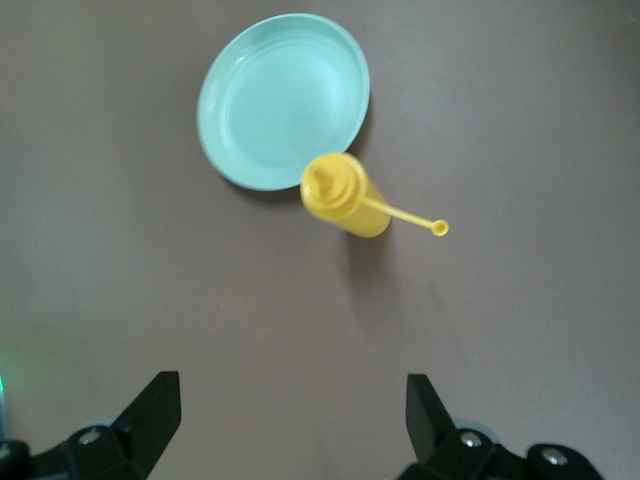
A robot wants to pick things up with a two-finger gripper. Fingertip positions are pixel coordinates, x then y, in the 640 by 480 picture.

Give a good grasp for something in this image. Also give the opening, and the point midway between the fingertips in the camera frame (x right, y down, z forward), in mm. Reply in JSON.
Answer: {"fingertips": [[350, 255], [355, 132]], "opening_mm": 89, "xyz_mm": [21, -35, 275]}

